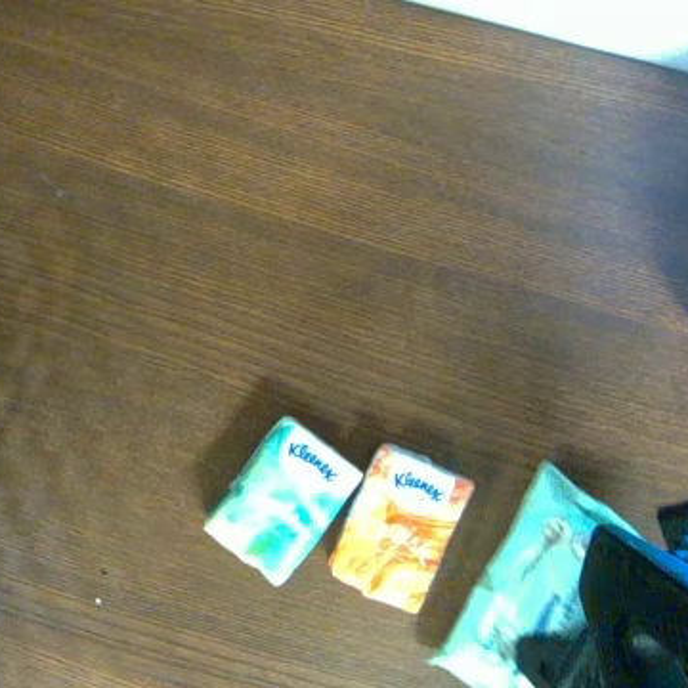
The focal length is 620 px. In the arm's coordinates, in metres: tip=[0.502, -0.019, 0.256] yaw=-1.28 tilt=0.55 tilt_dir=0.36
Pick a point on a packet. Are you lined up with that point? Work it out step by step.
Packet: at (293, 486)
Going straight down, the gripper lands at: (297, 451)
Offset right in the picture ≈ -0.002 m
Offset up in the picture ≈ -0.018 m
Picture right, in the arm's axes = (cos(yaw), sin(yaw)) = (cos(-1.28), sin(-1.28)) = (0.287, -0.958)
Picture up, in the arm's axes = (-sin(yaw), cos(yaw)) = (0.958, 0.287)
Move = offset right · picture right + offset up · picture up = -0.002 · (0.287, -0.958) + (-0.018) · (0.958, 0.287) = (-0.018, -0.003) m
New position = tip + move = (0.502, -0.019) + (-0.018, -0.003) = (0.484, -0.022) m
Length of the move = √((-0.018)² + (-0.003)²) = 0.018 m
Lined up (within 0.02 m)? 0.018 < 0.02, so yes
